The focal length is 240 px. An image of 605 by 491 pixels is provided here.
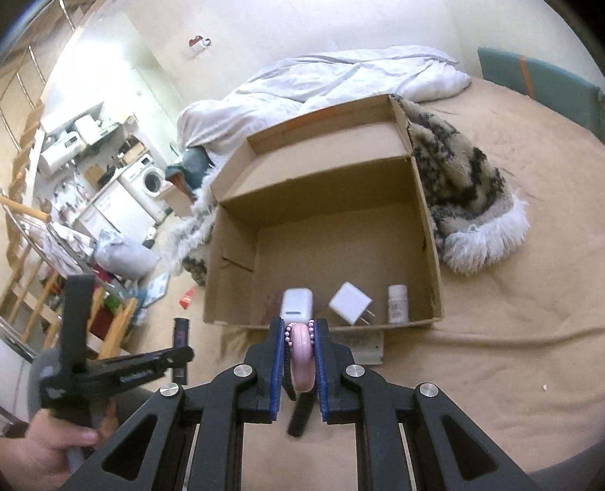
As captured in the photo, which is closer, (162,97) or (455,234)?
(455,234)

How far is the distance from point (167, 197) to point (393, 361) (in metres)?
1.088

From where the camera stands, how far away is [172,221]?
243.1 centimetres

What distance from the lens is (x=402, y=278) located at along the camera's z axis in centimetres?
29.2

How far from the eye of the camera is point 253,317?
36.7 centimetres

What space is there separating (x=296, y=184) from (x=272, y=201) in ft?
0.179

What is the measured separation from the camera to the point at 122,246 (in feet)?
5.073

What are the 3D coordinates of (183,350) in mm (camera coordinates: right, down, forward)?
(-128, 110, 215)

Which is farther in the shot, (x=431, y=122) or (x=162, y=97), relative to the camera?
(x=162, y=97)

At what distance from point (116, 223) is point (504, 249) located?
3020 millimetres

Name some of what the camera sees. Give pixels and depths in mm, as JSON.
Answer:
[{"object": "white duvet", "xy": [321, 89], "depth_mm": 1000}]

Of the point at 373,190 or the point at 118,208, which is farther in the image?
the point at 118,208

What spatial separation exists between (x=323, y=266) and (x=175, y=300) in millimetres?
1312

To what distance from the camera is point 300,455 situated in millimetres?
193

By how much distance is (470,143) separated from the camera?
268 mm

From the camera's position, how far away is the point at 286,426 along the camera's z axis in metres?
0.226

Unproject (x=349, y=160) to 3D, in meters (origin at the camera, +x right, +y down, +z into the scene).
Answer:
(0.057, -0.105, 0.277)

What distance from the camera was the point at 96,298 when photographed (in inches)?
44.88
